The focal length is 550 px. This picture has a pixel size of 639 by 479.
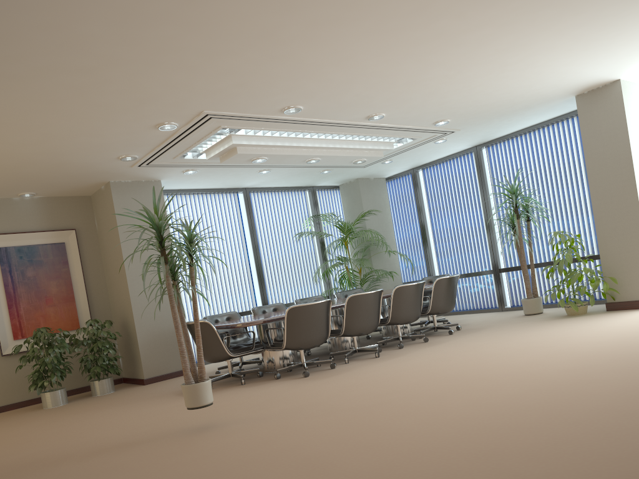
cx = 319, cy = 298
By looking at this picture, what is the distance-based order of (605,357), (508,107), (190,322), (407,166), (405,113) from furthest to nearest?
(407,166) → (508,107) → (405,113) → (190,322) → (605,357)

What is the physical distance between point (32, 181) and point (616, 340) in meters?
7.36

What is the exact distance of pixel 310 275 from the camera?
440 inches

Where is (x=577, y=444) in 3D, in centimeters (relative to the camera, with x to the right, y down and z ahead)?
(134, 76, 286)

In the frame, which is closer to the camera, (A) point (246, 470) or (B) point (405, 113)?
(A) point (246, 470)

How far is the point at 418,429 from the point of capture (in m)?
3.60

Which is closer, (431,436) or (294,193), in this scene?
(431,436)

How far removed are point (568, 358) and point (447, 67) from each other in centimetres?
316

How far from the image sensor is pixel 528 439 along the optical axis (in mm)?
3065

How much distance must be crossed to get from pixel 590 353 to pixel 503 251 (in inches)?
200

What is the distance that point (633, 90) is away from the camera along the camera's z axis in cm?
744

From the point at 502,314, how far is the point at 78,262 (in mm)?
7071

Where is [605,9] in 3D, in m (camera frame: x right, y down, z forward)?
(2.56, -2.58, 4.91)

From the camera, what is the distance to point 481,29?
4.88 metres

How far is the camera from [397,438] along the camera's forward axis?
3.48 meters

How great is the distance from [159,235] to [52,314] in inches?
185

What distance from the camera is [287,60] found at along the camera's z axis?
16.0ft

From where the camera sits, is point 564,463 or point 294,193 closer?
point 564,463

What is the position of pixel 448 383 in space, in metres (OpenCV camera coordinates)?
(1.13, 0.75, 4.80)

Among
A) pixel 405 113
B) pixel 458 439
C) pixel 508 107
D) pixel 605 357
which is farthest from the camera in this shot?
pixel 508 107

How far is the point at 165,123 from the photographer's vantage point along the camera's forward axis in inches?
234

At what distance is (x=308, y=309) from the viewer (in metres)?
6.36

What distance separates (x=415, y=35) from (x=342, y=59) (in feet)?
2.23
